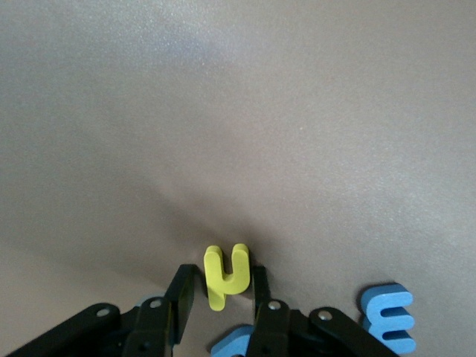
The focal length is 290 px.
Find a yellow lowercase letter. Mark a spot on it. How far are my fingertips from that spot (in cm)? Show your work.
Where the fingertips would meet: at (222, 290), depth ≈ 16.4 cm
Yellow lowercase letter: at (225, 277), depth ≈ 15.1 cm
Ahead = object depth − fingertip depth = 15.1 − 16.4 = -1.3 cm
Right of the fingertips ≈ 0.3 cm
Down from the fingertips ≈ -1.2 cm
Total distance = √(ahead² + right² + down²) = √((-1.3)² + 0.3² + (-1.2)²) = 1.8 cm
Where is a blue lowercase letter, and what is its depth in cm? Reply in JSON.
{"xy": [387, 318], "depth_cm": 14.9}
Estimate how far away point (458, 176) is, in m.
0.142
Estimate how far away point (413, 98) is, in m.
0.136
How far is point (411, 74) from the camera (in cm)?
13.4
